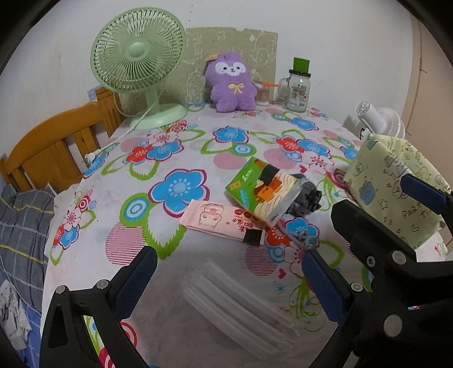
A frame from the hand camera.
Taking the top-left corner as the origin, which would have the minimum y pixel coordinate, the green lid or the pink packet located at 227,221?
the green lid

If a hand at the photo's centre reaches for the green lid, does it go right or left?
right

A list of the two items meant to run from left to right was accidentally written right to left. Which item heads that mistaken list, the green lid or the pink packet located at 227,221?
the green lid

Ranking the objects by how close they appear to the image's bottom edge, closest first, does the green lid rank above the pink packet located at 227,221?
no

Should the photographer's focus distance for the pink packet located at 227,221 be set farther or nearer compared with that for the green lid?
nearer

